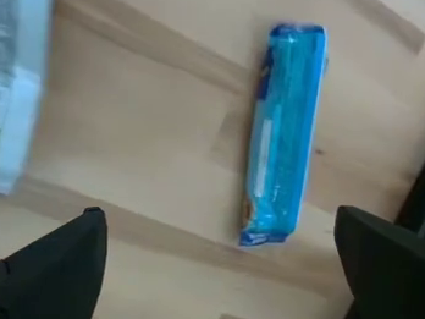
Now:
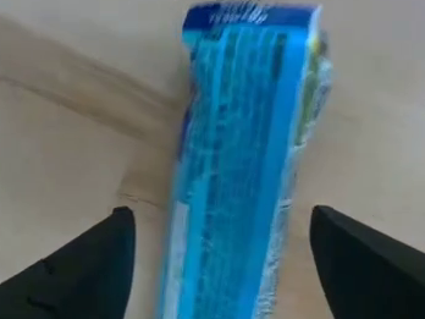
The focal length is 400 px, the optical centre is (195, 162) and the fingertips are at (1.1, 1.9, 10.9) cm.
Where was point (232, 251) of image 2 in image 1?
[292, 143]
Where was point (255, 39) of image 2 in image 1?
[303, 39]
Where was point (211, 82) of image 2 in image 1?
[285, 57]
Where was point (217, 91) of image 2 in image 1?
[289, 62]
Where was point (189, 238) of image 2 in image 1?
[272, 138]
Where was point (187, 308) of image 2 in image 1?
[268, 182]
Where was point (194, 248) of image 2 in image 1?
[274, 143]
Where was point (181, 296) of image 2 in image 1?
[265, 175]
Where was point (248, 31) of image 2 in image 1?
[300, 35]
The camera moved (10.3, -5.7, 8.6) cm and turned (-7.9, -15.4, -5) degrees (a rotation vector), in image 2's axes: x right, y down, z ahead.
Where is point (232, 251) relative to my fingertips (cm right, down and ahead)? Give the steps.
Same point in image 1: (292, 143)
Lens distortion: small
Without the rotation = (292, 143) rotated by (7.9, 15.4, 5) degrees = (424, 96)
Disparity in x = 424 − 232 = 192 px
Pixels from centre = 424 − 195 = 229 px
Depth = (focal length × move right − pixels from centre × move ahead) / disparity = (400 × 10.3 − 229 × 8.6) / 192 = (4120 − 1969.4) / 192 = 2150.6 / 192 = 11.2 cm
Right of the camera = (x − centre x) × depth / focal length = (232 − 195) × 11.2 / 400 = 1.0 cm
Down from the camera = (y − centre y) × depth / focal length = (251 − 162) × 11.2 / 400 = 2.5 cm
Offset = (right, down, depth) − fingertips = (1.0, 2.5, 11.2) − (1.1, 1.9, 10.9) = (-0.1, 0.6, 0.3) cm
Is that point where the fingertips would close? yes
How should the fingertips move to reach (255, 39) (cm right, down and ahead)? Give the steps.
Same point in image 1: (303, 39)
Lens distortion: small
Without the rotation = (303, 39) rotated by (7.9, 15.4, 5) degrees = (457, -28)
Disparity in x = 457 − 255 = 202 px
Pixels from centre = 457 − 195 = 262 px
Depth = (focal length × move right − pixels from centre × move ahead) / disparity = (400 × 10.3 − 262 × 8.6) / 202 = (4120 − 2253.2) / 202 = 1866.8 / 202 = 9.2 cm
Right of the camera = (x − centre x) × depth / focal length = (255 − 195) × 9.2 / 400 = 1.4 cm
Down from the camera = (y − centre y) × depth / focal length = (39 − 162) × 9.2 / 400 = -2.8 cm
Offset = (right, down, depth) − fingertips = (1.4, -2.8, 9.2) − (1.1, 1.9, 10.9) = (0.3, -4.7, -1.7) cm
Is that point where the fingertips would close? no
